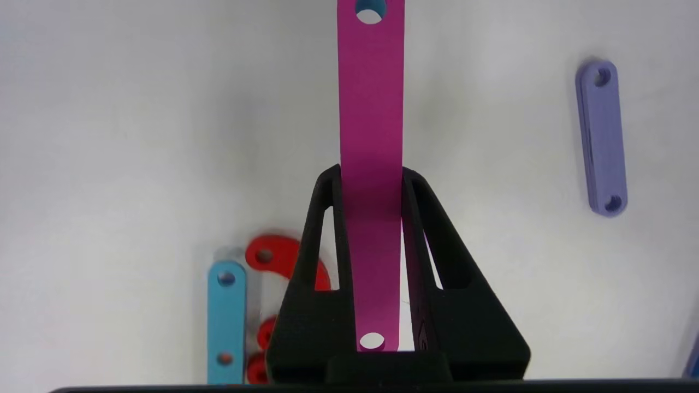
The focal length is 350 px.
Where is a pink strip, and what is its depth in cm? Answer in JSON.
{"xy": [369, 42], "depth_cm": 10.5}
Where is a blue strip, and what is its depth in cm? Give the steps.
Position in the image: (226, 273)
Opposite edges: (207, 322), (244, 322)
Size in the image = 244 - 207 = 37 px
Physical size: about 2.0 cm
Distance = focal length * physical size / size in the image = 350 * 2.0 / 37 = 18.9 cm
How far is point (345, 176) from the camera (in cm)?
11.7
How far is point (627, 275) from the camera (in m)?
0.217
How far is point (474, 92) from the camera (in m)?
0.188
